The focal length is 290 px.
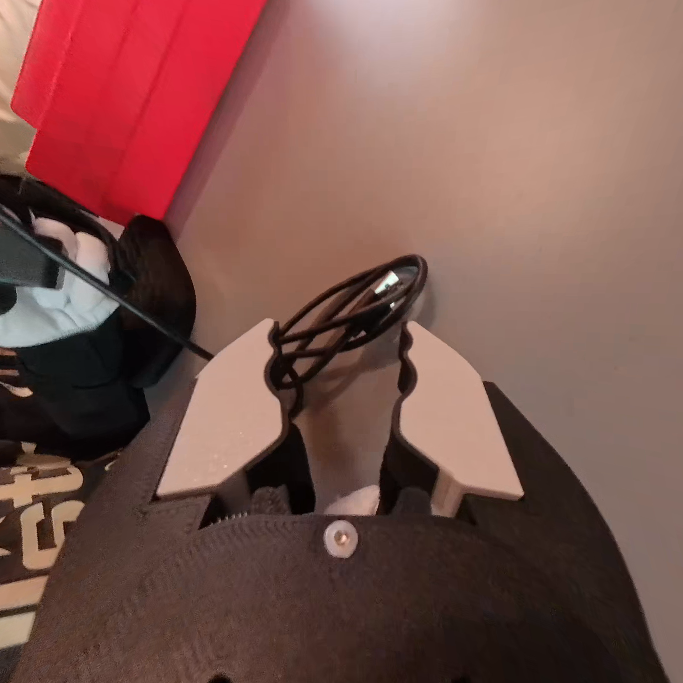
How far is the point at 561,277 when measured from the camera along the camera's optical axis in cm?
11.6

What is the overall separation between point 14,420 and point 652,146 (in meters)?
0.532

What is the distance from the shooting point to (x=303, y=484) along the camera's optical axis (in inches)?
6.45

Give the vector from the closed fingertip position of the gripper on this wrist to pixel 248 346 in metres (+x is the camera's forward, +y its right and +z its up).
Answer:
(-0.038, -0.034, -0.010)

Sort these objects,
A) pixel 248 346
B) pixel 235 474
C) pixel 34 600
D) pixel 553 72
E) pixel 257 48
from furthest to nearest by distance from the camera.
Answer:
pixel 257 48, pixel 34 600, pixel 553 72, pixel 248 346, pixel 235 474

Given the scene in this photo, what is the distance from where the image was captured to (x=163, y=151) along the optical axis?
270 millimetres

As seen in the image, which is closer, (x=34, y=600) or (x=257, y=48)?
(x=34, y=600)

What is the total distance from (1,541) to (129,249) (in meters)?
0.271

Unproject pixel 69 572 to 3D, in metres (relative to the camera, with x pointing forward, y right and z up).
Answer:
(0.049, -0.046, -0.039)

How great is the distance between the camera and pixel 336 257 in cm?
17.9

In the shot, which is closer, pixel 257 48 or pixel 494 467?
pixel 494 467

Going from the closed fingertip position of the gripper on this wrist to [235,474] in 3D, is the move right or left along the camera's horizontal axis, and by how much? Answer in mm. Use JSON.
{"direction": "left", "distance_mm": 23}

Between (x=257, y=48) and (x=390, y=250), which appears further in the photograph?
(x=257, y=48)

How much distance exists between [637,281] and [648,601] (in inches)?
4.16

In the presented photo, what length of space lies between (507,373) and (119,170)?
1.132ft

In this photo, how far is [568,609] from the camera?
0.139 feet

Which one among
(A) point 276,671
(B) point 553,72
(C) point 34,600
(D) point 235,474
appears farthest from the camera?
(C) point 34,600

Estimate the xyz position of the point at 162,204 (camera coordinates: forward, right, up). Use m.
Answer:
(0.299, -0.187, 0.143)

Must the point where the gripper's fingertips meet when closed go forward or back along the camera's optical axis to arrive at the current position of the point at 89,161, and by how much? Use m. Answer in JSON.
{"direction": "forward", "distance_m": 0.095}

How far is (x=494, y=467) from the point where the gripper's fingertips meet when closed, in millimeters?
94

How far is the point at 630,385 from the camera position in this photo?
0.101 meters

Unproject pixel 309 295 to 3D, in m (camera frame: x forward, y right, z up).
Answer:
(0.186, -0.021, 0.030)

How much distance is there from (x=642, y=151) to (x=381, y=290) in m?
0.109

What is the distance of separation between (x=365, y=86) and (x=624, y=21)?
0.410ft

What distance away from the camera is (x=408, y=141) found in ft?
0.530

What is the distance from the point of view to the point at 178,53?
23.6 cm

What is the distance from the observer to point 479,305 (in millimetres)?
131
